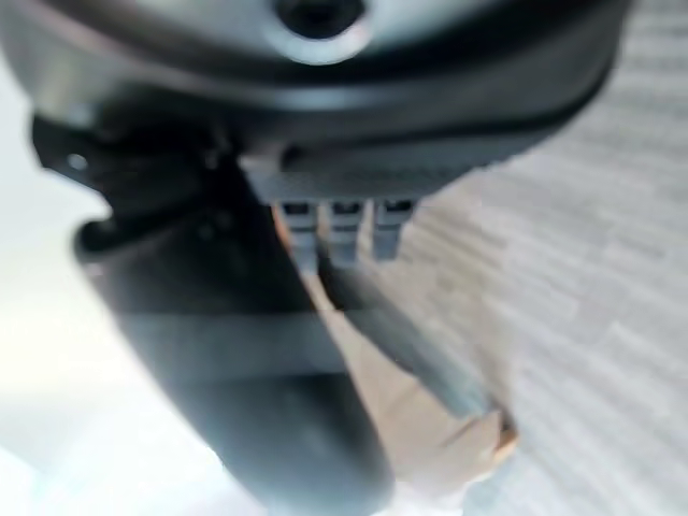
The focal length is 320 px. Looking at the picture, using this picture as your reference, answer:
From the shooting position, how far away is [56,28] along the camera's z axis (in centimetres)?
4.3

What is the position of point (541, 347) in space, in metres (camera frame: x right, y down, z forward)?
(0.584, 0.231, 0.952)

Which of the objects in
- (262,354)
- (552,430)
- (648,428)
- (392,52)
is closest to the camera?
(392,52)

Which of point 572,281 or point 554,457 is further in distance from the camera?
point 554,457

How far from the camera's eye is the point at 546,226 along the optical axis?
0.834m

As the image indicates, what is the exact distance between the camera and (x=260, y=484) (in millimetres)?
88

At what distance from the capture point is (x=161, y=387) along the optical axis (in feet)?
0.231

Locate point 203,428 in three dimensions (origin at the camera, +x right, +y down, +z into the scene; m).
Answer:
(-0.034, 0.038, 0.078)

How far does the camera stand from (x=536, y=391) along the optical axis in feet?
3.328

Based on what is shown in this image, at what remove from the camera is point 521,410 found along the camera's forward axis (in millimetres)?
1092

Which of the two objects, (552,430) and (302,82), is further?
(552,430)

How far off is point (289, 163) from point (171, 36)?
0.025 m

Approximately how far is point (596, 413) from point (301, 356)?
111.7cm

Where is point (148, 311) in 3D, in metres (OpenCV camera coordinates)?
(-0.038, 0.008, 0.063)

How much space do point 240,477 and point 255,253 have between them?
6.4cm

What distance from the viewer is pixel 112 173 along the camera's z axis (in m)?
0.056

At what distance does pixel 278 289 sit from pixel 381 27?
0.184 ft

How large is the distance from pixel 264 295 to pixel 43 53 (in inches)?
2.15

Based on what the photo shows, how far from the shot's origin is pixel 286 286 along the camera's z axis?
0.082 m

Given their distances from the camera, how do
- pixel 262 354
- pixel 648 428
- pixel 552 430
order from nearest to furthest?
pixel 262 354, pixel 648 428, pixel 552 430

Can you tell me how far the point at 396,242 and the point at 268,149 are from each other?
88 millimetres

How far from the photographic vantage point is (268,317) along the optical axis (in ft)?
0.256

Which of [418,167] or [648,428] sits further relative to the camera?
[648,428]
